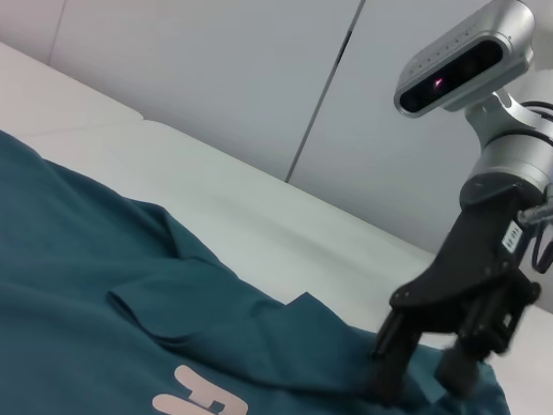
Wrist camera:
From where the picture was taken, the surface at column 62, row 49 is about 92.5 cm away.
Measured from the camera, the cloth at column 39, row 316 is 36.8 cm away.
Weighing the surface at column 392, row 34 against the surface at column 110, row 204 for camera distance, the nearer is the surface at column 110, row 204.
